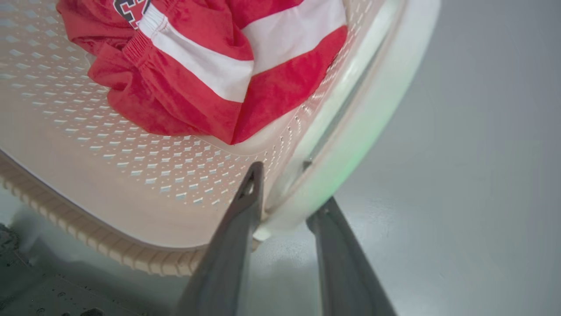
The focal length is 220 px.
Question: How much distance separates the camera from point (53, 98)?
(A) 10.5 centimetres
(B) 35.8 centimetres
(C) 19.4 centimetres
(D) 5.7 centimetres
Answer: C

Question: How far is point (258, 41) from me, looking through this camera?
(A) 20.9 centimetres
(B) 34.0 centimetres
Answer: A

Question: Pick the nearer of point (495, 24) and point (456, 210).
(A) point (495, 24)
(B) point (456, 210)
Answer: A

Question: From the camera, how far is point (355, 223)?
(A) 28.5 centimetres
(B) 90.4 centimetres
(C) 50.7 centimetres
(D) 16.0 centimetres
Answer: A

